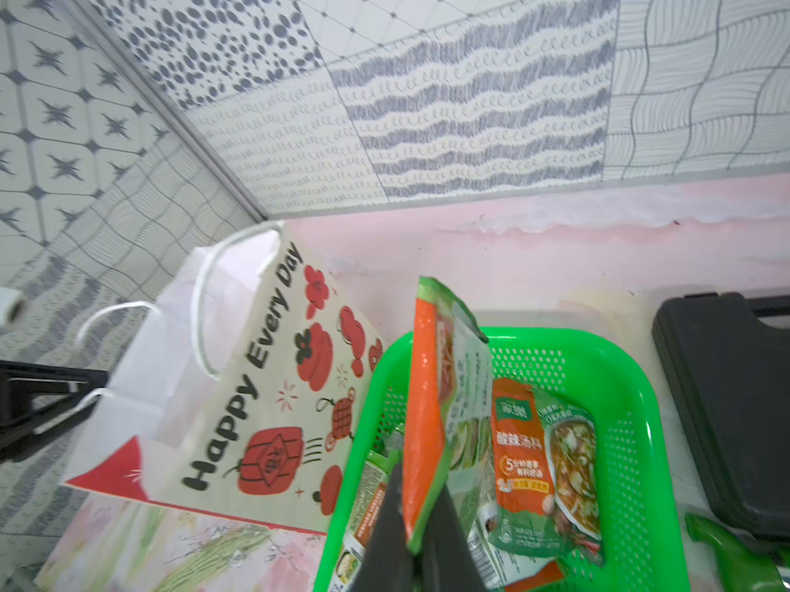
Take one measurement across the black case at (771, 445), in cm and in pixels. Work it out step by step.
True size ≈ 20.6 cm
Edge pixels: (771, 297), (771, 537)
Apparent size = 537 - 297 = 240 px
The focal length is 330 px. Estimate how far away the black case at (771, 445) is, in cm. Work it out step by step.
Depth = focal length * true size / apparent size = 330 * 20.6 / 240 = 28.3 cm
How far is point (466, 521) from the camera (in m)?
0.11
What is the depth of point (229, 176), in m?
0.81
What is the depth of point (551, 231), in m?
0.53
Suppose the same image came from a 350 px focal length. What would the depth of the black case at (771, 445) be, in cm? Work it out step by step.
Depth = focal length * true size / apparent size = 350 * 20.6 / 240 = 30.0 cm
